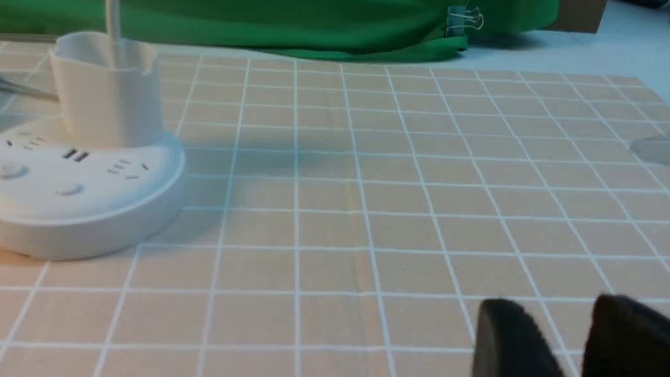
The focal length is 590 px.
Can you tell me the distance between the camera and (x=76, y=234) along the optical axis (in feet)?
1.128

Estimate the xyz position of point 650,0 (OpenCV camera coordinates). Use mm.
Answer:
(496, -296, 926)

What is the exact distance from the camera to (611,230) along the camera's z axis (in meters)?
0.428

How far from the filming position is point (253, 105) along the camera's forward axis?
20.98 inches

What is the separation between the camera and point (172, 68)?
0.579 m

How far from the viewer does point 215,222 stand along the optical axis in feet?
1.291

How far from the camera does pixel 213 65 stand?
594mm

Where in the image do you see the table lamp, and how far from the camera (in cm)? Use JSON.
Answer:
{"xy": [109, 93], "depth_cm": 37.8}

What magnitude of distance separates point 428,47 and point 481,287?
35.3cm

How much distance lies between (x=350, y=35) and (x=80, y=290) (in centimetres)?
41.3

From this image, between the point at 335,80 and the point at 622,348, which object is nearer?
the point at 622,348

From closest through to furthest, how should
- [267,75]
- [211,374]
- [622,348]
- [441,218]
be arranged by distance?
[622,348] < [211,374] < [441,218] < [267,75]

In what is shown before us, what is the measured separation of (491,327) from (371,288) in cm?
26.1

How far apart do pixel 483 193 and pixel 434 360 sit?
0.172 metres

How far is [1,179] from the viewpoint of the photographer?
361mm

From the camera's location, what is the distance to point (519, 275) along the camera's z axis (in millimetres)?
378

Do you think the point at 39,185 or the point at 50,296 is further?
the point at 39,185

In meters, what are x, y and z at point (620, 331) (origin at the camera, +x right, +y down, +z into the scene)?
(0.047, 0.024, 0.097)
